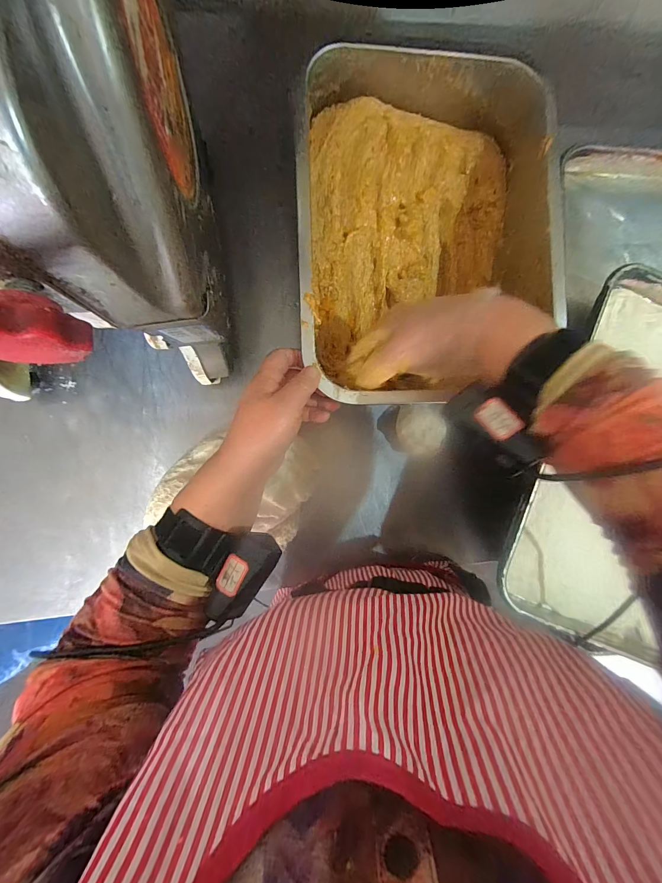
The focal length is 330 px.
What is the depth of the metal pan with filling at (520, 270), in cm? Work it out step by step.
Edges: (429, 49), (429, 403)
Real size ≈ 39.8 cm
Apparent size = 403 - 49 = 354 px
Distance from the camera = focal length · real size / apparent size = 330 · 39.8 / 354 = 37.1 cm
